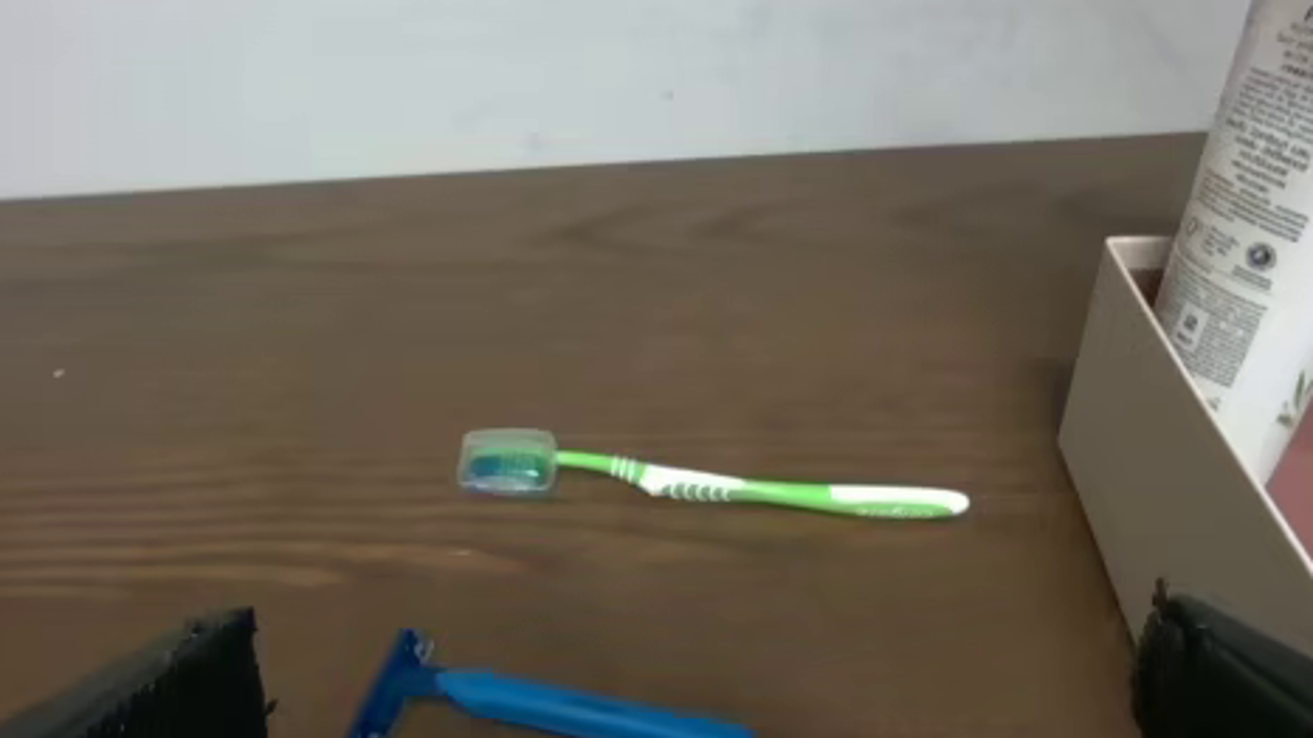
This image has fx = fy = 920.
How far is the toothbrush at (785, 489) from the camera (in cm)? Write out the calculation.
Physical size ~ 18.6 cm
Opposite edges: (463, 457), (965, 507)
Size in the image = sqrt((965 - 463)**2 + (507 - 457)**2) = 504 px
Depth = focal length * physical size / size in the image = 920 * 18.6 / 504 = 34.0 cm
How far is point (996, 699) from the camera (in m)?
0.27
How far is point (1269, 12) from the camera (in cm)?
24.5
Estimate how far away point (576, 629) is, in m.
0.29
